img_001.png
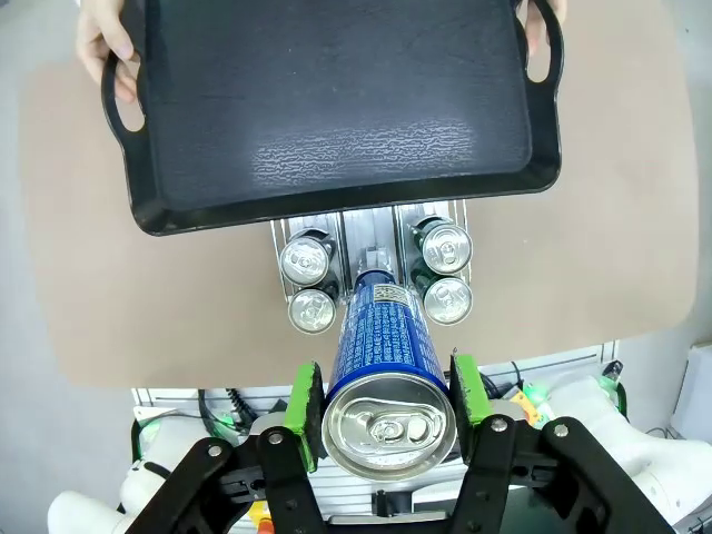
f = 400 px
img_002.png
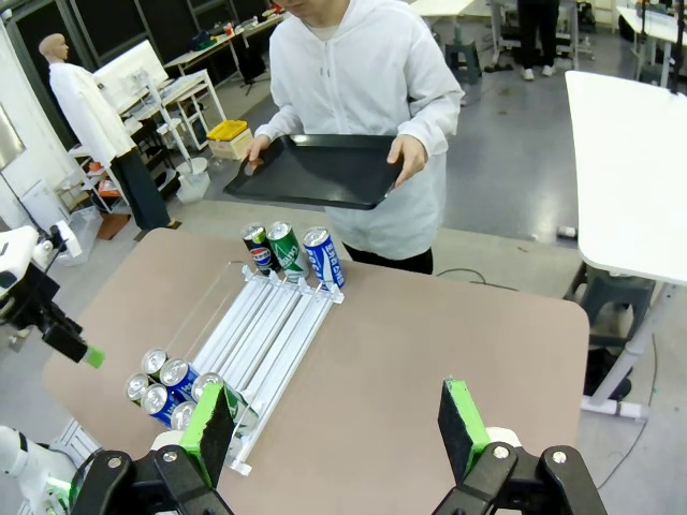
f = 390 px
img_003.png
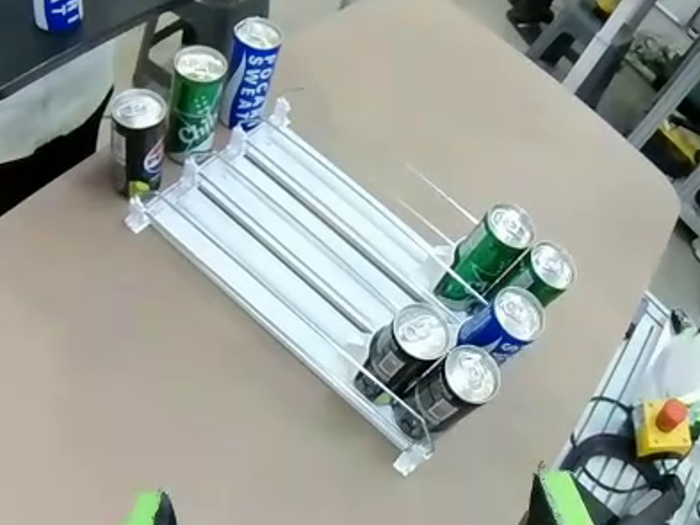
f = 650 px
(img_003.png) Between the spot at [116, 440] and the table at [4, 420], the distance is 4.1 inches.
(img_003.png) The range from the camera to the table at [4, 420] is 19.6 inches.
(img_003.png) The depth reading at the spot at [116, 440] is 20.6 inches.
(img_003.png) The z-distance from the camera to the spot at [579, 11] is 80.8 inches.
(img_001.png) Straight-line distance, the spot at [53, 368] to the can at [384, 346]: 81.7 inches.
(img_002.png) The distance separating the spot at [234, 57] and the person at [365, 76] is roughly 184.9 inches.
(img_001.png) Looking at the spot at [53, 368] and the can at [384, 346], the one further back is the spot at [53, 368].
